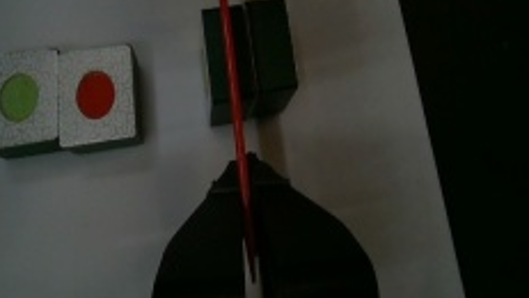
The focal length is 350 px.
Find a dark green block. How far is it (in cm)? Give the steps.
Position in the image: (271, 42)
Opposite edges: (255, 58), (291, 55)
Size in the image = sqrt((291 - 255)^2 + (58 - 55)^2) = 36 px
Physical size: about 1.6 cm
Distance = focal length * physical size / size in the image = 350 * 1.6 / 36 = 15.6 cm
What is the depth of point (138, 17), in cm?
19.5
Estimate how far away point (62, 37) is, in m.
0.191
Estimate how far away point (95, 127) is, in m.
0.164
